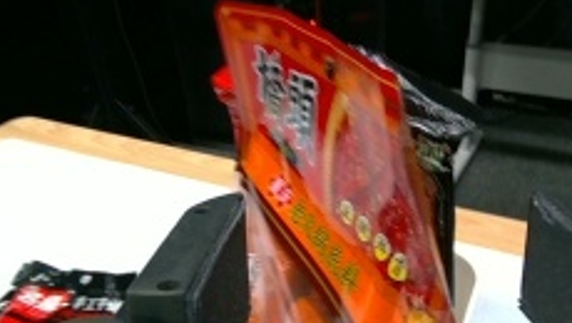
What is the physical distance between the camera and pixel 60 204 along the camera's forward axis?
0.55 metres

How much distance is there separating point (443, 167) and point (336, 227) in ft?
0.15

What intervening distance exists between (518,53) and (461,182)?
433 mm

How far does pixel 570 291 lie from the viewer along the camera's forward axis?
0.08m

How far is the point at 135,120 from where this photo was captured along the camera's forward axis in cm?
171.0

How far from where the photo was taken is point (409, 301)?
0.494 ft

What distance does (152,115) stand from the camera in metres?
1.75

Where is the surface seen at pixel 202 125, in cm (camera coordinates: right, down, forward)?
(-26.7, -11.6, 181.7)

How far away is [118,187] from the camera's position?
57.0 cm

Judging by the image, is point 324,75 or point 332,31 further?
point 332,31

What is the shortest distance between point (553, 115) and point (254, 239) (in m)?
2.06

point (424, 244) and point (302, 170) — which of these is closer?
point (424, 244)

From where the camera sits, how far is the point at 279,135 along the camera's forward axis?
24.0cm

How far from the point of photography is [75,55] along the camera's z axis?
63.95 inches

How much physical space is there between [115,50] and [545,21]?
142.1 cm

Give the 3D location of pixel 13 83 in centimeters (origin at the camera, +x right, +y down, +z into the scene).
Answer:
(-72.1, -20.6, 153.2)

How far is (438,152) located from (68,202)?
1.472 ft

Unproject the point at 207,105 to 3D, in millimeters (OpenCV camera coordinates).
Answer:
(-246, -177, 1786)

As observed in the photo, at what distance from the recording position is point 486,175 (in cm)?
170.3

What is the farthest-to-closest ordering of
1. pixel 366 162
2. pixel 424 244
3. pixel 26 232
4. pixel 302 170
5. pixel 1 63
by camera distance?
pixel 1 63 → pixel 26 232 → pixel 302 170 → pixel 366 162 → pixel 424 244

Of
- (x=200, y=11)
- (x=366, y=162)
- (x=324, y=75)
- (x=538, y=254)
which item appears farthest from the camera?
(x=200, y=11)

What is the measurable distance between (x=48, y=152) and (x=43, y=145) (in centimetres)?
2.4
